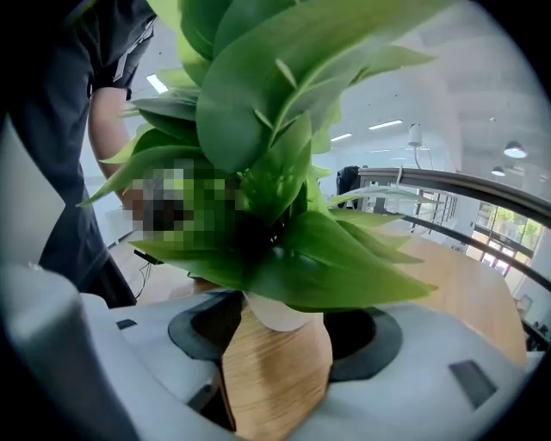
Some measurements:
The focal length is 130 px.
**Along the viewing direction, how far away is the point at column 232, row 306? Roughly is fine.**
85 millimetres

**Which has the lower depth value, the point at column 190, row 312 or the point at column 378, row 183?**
the point at column 190, row 312

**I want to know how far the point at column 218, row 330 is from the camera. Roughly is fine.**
63 millimetres

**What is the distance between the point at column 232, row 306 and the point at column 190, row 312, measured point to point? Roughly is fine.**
38 millimetres

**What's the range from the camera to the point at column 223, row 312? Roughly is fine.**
70 millimetres

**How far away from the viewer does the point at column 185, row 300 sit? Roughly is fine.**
63 millimetres

